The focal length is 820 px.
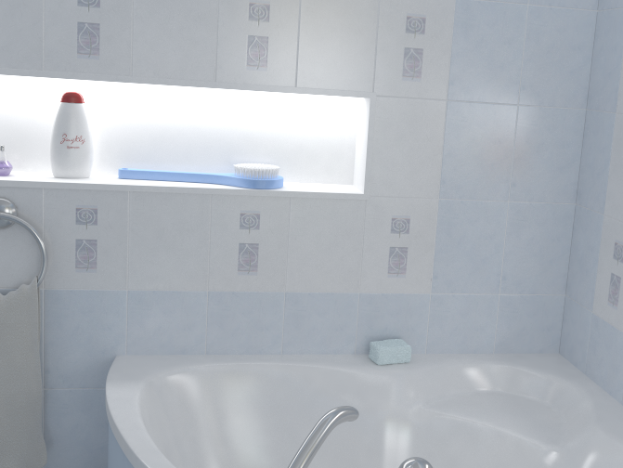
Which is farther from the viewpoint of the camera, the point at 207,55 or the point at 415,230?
the point at 415,230

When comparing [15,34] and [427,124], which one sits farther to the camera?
[427,124]

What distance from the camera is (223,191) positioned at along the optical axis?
2.67m

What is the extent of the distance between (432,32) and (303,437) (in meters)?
1.38

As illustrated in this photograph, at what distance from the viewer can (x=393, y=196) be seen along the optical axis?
9.03ft

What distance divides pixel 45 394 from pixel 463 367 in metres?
1.38

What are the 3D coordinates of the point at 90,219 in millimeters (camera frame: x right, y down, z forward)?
(-689, -46, 2640)

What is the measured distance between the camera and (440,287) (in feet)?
9.32

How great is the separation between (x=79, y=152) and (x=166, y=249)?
1.35ft

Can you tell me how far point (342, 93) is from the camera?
2.65 meters

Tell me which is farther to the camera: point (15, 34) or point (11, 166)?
point (11, 166)

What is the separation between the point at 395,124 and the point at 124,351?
1.15 meters

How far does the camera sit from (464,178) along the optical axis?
277cm

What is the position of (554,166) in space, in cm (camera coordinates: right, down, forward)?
(85, -23, 281)

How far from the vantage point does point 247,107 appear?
111 inches

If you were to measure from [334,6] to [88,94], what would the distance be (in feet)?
2.81

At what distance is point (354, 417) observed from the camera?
192 centimetres

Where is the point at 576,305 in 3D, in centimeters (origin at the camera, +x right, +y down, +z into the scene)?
(92, 25, 282)

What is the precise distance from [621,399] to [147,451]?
1427 mm

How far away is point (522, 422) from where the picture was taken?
2561 millimetres

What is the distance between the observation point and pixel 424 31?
8.70 feet
